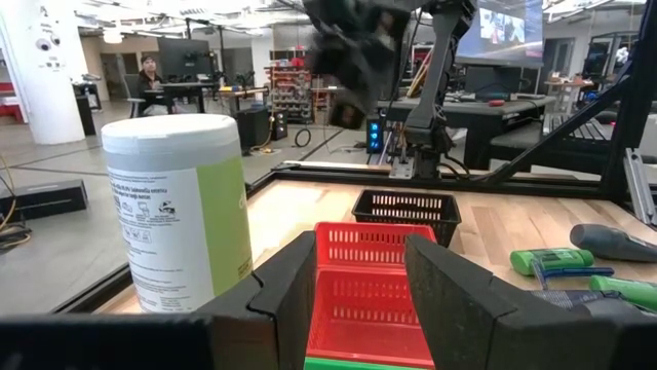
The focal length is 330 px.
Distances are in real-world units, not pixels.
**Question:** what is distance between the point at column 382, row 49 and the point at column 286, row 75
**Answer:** 430.4 centimeters

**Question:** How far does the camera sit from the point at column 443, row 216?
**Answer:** 50.6 centimeters

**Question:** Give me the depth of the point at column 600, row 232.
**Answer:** 46.1 centimeters

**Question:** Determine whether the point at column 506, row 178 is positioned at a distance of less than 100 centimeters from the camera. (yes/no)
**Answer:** yes

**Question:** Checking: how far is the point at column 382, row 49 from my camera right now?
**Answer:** 38.9 centimeters

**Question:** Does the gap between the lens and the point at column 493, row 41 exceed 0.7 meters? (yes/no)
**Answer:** yes

